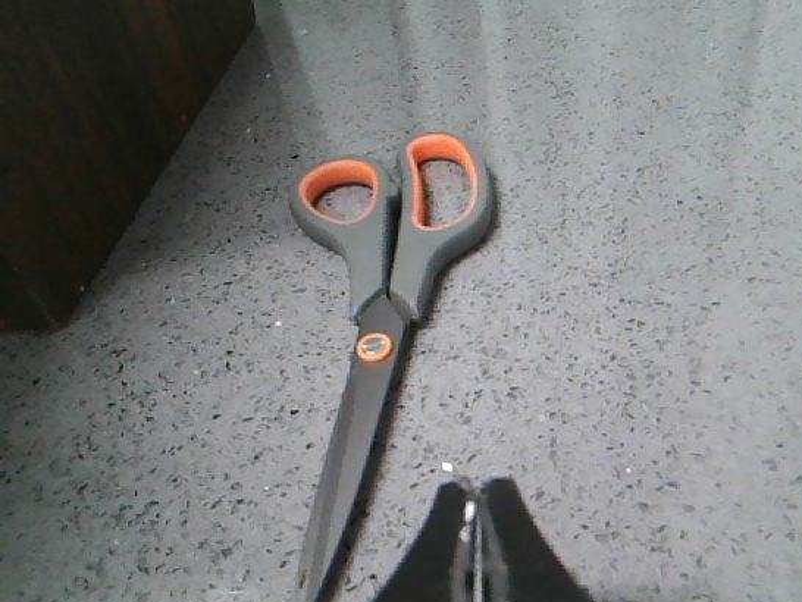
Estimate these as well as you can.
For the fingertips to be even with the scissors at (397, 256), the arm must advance 0.14 metres.
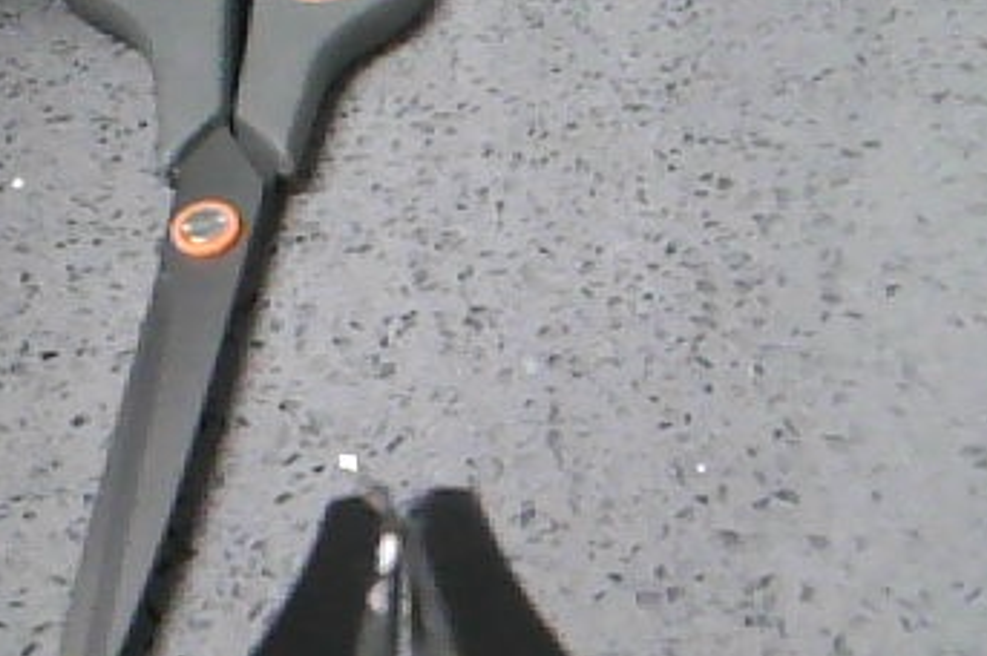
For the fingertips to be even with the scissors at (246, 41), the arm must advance 0.15 metres.
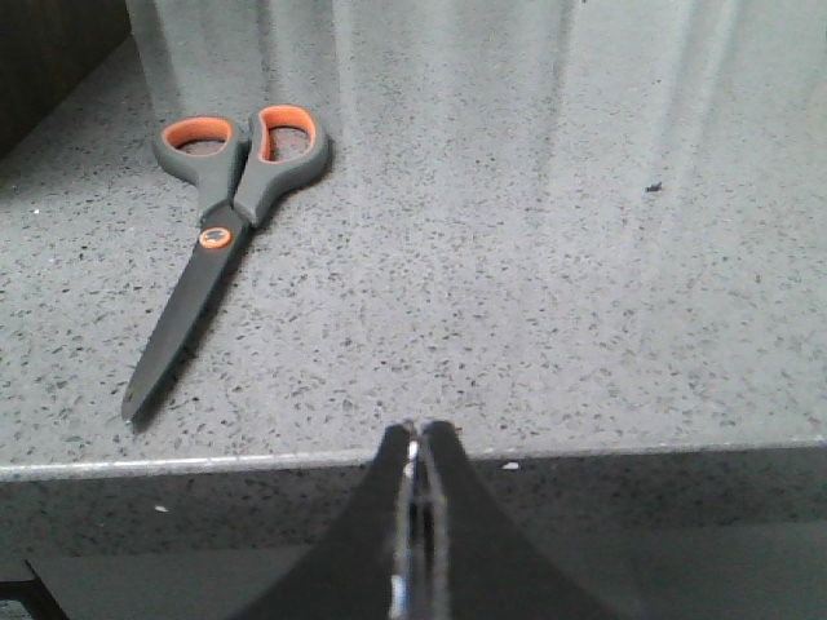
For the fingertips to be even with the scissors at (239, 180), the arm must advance 0.17 metres.
